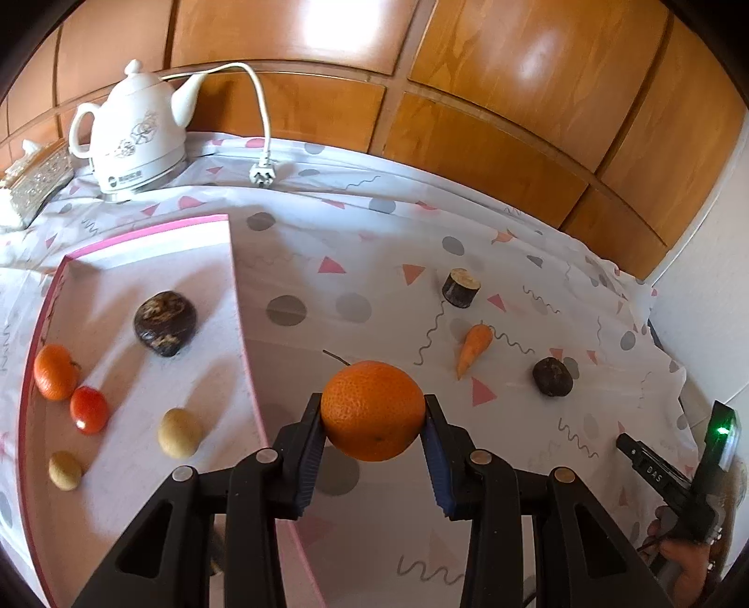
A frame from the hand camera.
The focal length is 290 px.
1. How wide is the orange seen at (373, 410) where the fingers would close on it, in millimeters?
Looks like 37 mm.
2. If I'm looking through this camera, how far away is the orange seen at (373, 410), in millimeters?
That's 91 mm.
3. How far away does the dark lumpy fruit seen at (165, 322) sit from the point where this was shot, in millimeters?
It's about 149 mm away.
